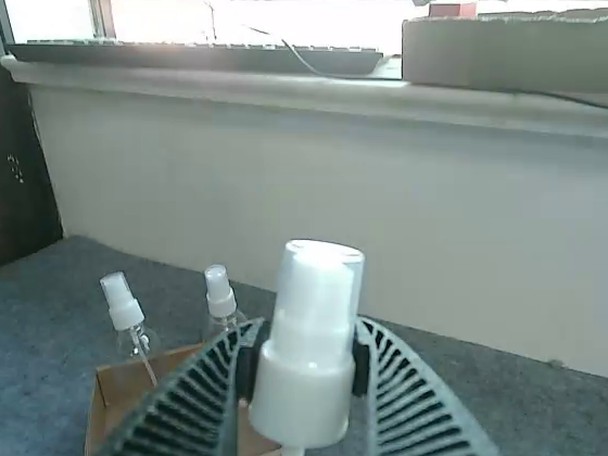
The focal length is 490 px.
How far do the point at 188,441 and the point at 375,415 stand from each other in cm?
3.4

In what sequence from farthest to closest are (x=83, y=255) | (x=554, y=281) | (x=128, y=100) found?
1. (x=83, y=255)
2. (x=128, y=100)
3. (x=554, y=281)

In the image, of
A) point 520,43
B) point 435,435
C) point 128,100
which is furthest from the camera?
point 128,100

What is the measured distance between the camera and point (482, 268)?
46.7 cm

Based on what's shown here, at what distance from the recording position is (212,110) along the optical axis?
546mm

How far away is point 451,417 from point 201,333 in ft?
1.594

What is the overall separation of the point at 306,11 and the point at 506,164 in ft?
1.485

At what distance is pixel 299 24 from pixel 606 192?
1.718 ft

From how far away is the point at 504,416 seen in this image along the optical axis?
1.375 ft

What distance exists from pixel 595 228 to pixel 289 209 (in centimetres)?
30.3

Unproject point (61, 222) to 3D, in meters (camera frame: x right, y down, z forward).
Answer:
(-0.382, -0.009, 0.795)

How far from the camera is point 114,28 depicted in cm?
78.8

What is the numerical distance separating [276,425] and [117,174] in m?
0.629

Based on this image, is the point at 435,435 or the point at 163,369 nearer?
the point at 435,435

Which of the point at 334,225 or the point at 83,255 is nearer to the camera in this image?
the point at 334,225

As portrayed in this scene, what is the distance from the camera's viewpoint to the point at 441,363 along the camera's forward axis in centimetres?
48.1

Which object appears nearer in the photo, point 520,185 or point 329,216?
point 520,185

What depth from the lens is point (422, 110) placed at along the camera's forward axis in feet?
1.293

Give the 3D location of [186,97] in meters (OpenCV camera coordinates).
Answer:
(-0.121, -0.135, 0.516)

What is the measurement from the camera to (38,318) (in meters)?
0.588

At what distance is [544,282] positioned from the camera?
1.448 feet

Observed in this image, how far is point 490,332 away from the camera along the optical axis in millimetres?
497

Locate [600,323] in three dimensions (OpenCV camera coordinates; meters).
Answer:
(0.268, 0.086, 0.431)
